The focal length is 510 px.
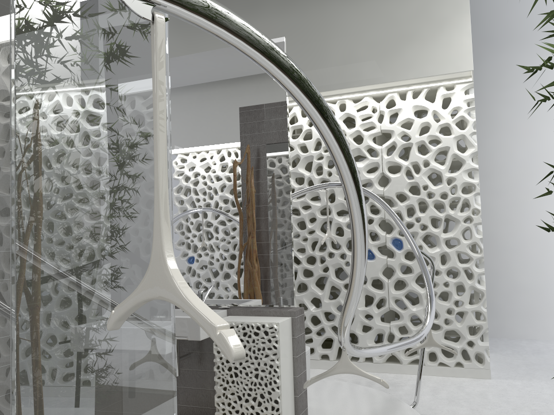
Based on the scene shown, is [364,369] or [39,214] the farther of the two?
[364,369]

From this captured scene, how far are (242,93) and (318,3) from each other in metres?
2.38

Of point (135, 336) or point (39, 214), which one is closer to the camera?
point (39, 214)

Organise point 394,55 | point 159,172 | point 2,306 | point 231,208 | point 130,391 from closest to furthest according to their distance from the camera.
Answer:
1. point 159,172
2. point 2,306
3. point 130,391
4. point 231,208
5. point 394,55

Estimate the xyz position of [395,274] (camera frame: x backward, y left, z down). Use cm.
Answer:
(-560, -130, 74)

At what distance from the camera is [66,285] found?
62.2 inches

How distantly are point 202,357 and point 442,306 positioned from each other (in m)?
2.84

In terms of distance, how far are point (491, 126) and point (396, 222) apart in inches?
147

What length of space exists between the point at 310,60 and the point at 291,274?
292 centimetres

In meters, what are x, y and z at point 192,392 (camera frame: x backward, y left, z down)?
(-3.77, 0.63, 1.37)

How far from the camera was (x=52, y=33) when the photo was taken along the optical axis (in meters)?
1.59

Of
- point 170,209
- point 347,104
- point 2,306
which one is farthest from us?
point 347,104

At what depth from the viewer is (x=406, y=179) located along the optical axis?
5621 millimetres

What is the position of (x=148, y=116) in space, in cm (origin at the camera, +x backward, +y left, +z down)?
(-204, 51, -37)

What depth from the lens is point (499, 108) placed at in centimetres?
741

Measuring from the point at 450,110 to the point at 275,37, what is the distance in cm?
213

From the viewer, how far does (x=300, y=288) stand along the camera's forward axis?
651 centimetres

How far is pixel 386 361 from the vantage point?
5.70 metres

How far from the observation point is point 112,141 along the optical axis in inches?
71.8

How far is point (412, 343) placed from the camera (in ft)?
11.2

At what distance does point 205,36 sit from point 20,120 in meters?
5.06

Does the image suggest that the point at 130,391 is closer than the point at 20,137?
No

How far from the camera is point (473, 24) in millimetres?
7595
